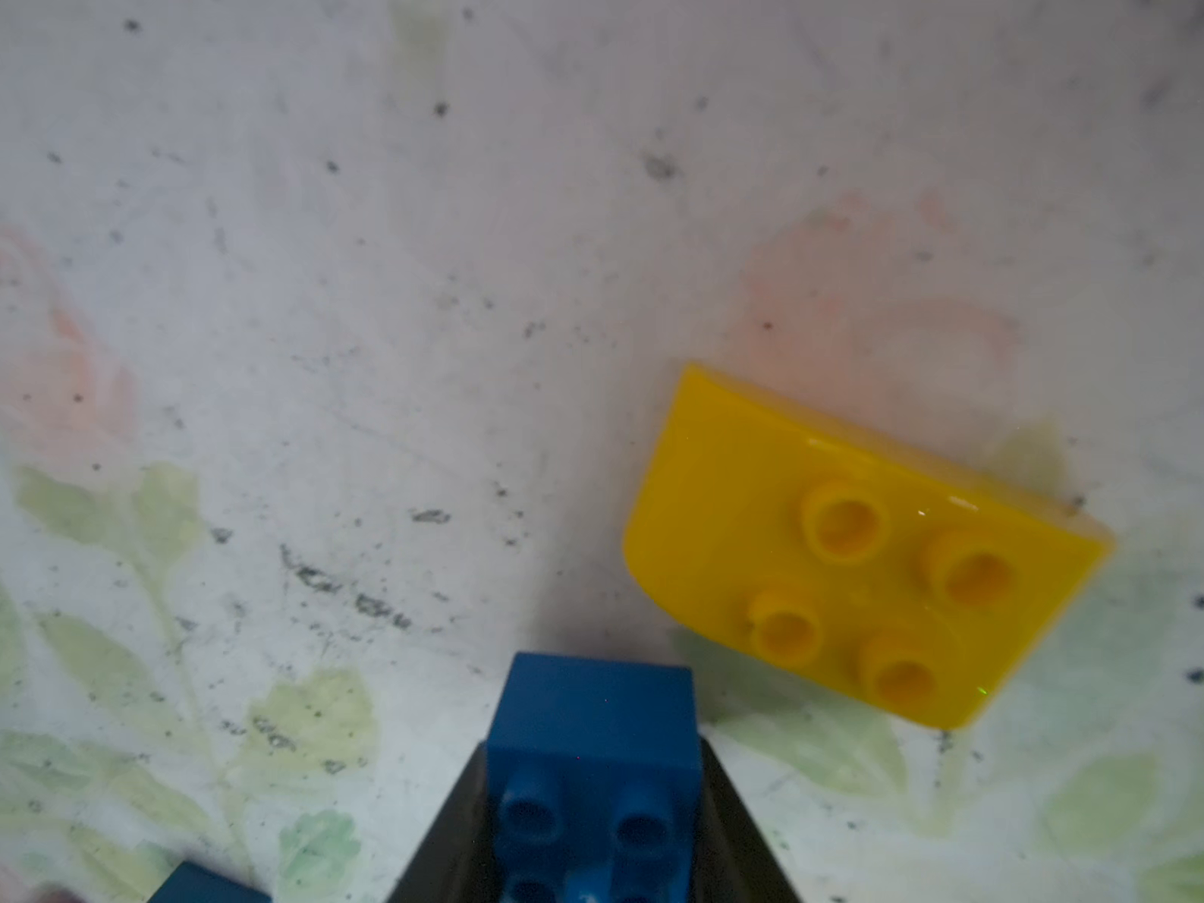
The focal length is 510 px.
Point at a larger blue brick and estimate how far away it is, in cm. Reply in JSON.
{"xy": [592, 746], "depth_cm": 7.5}
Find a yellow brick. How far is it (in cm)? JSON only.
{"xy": [845, 556], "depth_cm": 6.7}
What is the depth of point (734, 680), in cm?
10.5
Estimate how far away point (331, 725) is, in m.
0.131
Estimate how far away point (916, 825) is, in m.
0.109
